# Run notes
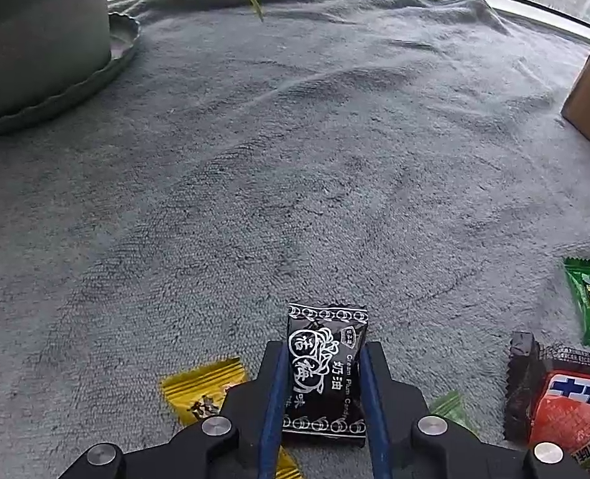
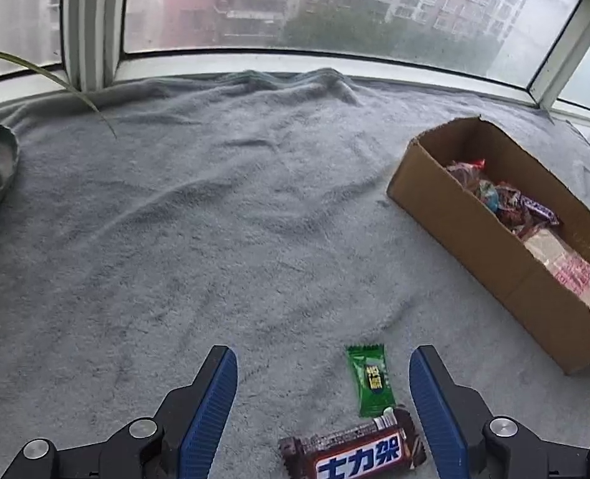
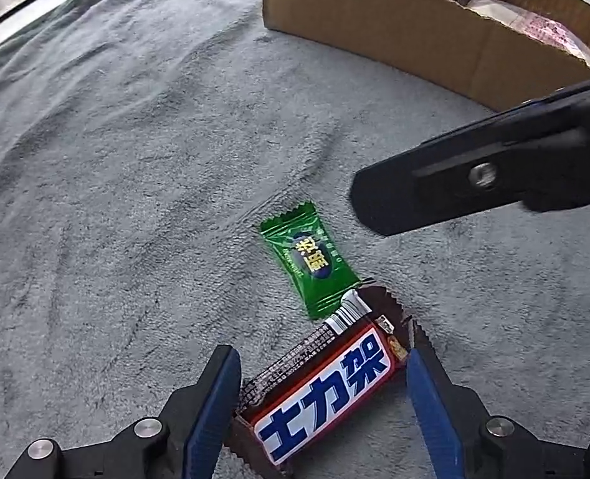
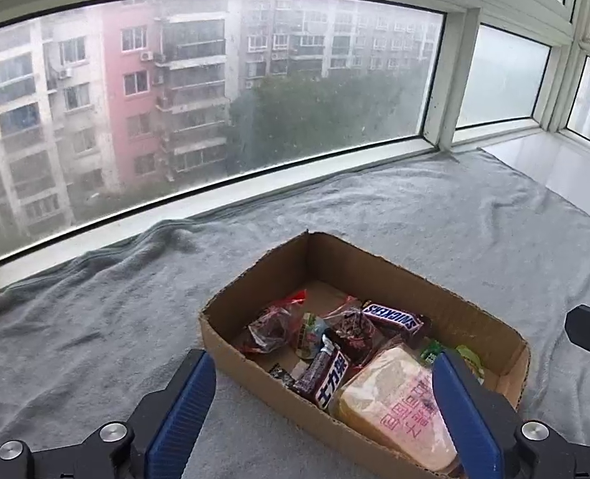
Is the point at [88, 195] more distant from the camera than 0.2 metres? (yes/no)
yes
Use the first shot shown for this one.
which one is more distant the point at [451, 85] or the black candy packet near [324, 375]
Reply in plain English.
My answer is the point at [451, 85].
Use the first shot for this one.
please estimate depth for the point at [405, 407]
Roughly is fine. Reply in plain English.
The point at [405, 407] sits about 0.08 metres away.
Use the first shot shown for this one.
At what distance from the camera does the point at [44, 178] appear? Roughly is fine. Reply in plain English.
That's 0.17 metres.
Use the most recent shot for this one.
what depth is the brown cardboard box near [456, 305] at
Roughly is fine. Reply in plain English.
I'd say 0.34 metres.
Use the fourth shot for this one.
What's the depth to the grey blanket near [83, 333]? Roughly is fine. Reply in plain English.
The grey blanket near [83, 333] sits about 0.35 metres away.
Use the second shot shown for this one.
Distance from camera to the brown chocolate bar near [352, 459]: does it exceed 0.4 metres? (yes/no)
no
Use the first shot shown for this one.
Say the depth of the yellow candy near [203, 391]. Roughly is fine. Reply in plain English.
About 0.11 metres from the camera.
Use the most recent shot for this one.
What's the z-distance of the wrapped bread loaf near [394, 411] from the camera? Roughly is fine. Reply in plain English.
That's 0.25 metres.
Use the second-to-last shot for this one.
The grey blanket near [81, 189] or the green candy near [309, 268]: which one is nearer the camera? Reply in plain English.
The closer one is the green candy.
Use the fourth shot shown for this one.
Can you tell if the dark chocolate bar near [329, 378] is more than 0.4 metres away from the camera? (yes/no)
no
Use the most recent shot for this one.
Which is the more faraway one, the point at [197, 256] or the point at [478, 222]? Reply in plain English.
The point at [478, 222] lies farther out.
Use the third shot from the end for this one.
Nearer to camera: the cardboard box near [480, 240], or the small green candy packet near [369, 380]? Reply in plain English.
It's the small green candy packet.
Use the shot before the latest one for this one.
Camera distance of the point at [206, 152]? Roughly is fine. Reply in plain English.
Close to 0.19 metres.
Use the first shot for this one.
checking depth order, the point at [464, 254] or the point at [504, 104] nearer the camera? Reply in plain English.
Going with the point at [464, 254].
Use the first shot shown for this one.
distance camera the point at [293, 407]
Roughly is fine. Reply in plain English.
Looks like 0.11 metres.
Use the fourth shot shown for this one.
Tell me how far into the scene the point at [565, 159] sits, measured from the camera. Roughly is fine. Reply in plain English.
It's 0.91 metres away.
